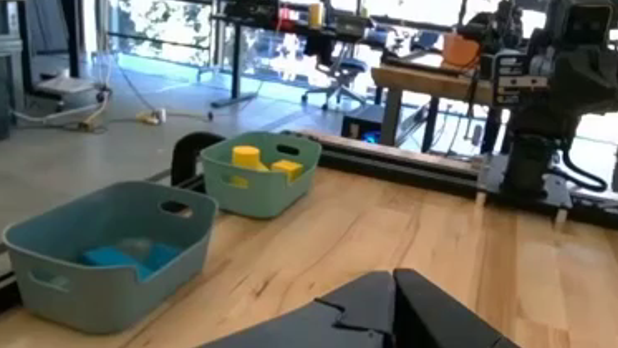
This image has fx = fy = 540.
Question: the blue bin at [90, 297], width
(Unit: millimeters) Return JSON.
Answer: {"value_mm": 158}

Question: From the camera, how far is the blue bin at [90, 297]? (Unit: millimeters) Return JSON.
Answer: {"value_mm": 353}

